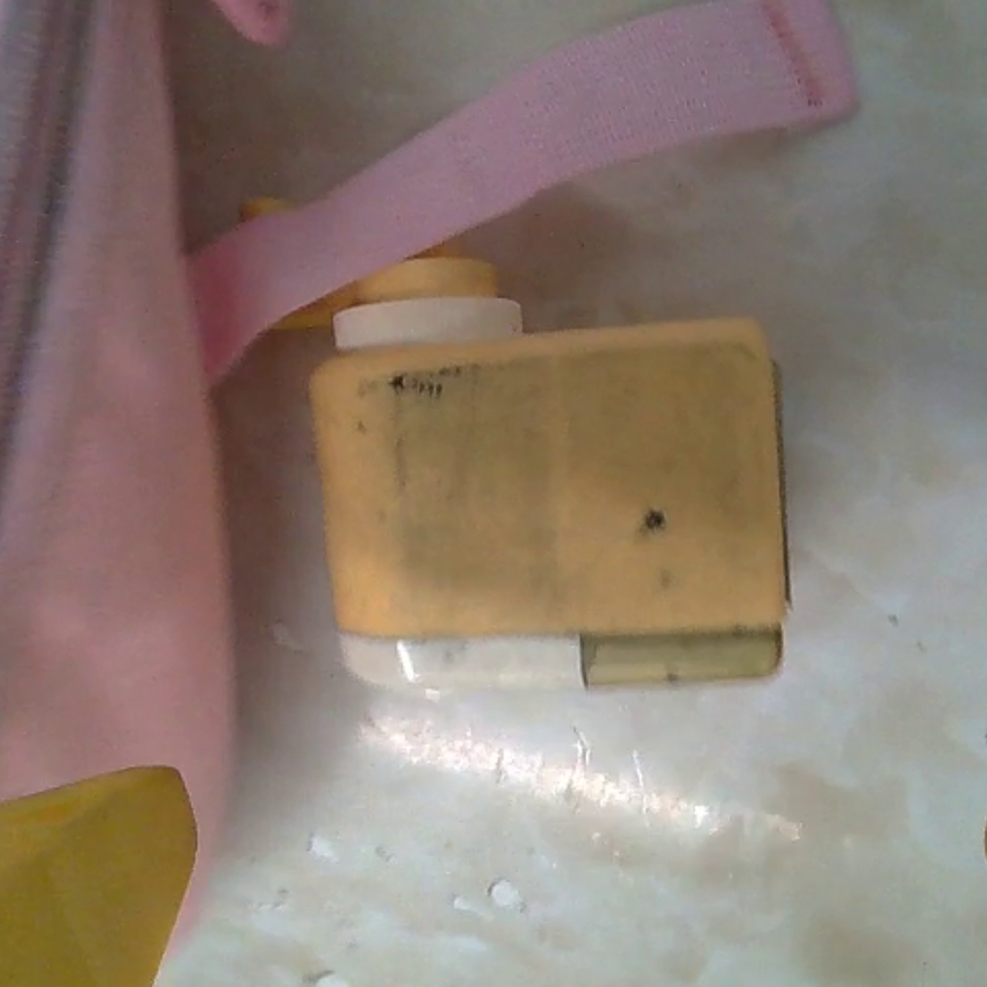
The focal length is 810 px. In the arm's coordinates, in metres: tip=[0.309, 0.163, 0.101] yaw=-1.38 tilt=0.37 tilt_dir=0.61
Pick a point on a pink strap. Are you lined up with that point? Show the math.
Pink strap: pixel (545, 132)
Where the gripper would land: (630, 680)
Gap right in the picture ≈ -0.022 m
Gap up in the picture ≈ 0.103 m
Picture right, in the arm's axes = (cos(yaw), sin(yaw)) = (cos(-1.38), sin(-1.38)) = (0.190, -0.982)
Picture up, in the arm's axes = (-sin(yaw), cos(yaw)) = (0.982, 0.190)
Move = gap right × picture right + gap up × picture up = -0.022 × (0.190, -0.982) + 0.103 × (0.982, 0.190) = (0.097, 0.041) m
Goal = tip + move = (0.309, 0.163) + (0.097, 0.041) = (0.406, 0.204) m
Length of the move = √(0.097² + 0.041²) = 0.105 m
Lined up (within 0.02 m)? 0.105 ≥ 0.02, so no
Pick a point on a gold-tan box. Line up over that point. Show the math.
Gold-tan box: pixel (556, 504)
Where the gripper would land: (630, 680)
Gap right in the picture ≈ -0.012 m
Gap up in the picture ≈ 0.030 m
Picture right, in the arm's axes = (cos(yaw), sin(yaw)) = (cos(-1.38), sin(-1.38)) = (0.190, -0.982)
Picture up, in the arm's axes = (-sin(yaw), cos(yaw)) = (0.982, 0.190)
Move = gap right × picture right + gap up × picture up = -0.012 × (0.190, -0.982) + 0.030 × (0.982, 0.190) = (0.027, 0.017) m
Goal = tip + move = (0.309, 0.163) + (0.027, 0.017) = (0.336, 0.180) m
Length of the move = √(0.027² + 0.017²) = 0.032 m
Lined up to begin with (within 0.02 m)? 0.032 ≥ 0.02, so no
